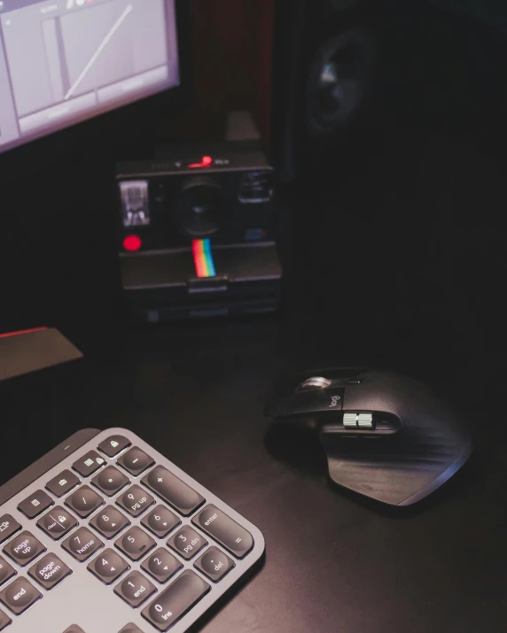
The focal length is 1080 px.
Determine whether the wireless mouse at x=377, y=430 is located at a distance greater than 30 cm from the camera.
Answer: Yes
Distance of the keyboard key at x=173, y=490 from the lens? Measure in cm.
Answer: 60.4
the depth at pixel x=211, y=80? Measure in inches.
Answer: 35.1
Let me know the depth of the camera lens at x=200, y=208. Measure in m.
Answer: 0.734
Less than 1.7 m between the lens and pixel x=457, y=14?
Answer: Yes
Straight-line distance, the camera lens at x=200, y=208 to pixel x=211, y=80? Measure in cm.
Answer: 20.0
